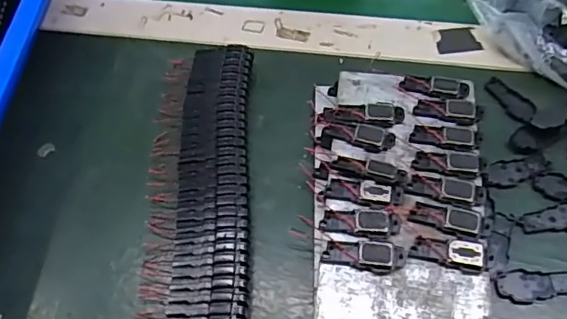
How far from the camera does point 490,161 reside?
30.6 centimetres

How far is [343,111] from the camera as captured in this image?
0.309m

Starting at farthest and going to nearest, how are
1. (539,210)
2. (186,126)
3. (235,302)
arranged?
(186,126) → (539,210) → (235,302)

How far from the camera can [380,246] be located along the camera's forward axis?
0.849ft

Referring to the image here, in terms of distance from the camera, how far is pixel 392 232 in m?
0.265

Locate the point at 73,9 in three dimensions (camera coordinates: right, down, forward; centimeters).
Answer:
(-15.6, -11.1, 39.7)

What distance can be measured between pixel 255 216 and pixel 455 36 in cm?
19.0

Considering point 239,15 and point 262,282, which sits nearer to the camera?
point 262,282

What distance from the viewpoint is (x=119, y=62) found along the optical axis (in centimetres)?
36.7

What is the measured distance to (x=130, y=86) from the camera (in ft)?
1.161

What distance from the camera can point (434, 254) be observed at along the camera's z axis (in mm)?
258

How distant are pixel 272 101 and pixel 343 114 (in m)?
0.055

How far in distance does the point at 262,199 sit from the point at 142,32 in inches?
6.51

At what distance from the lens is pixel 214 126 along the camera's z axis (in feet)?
1.022

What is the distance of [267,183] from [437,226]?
0.318 feet

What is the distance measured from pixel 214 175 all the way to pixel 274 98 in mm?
77

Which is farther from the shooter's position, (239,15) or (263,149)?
(239,15)

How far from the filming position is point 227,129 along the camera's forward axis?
0.308 m

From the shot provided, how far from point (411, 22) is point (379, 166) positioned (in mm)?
140

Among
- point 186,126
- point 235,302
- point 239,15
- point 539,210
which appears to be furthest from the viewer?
point 239,15

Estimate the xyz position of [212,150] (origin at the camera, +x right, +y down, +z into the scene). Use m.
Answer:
(-0.040, -0.005, 0.302)

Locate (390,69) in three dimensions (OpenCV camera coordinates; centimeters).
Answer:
(6.7, -5.6, 33.4)

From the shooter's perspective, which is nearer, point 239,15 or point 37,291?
point 37,291
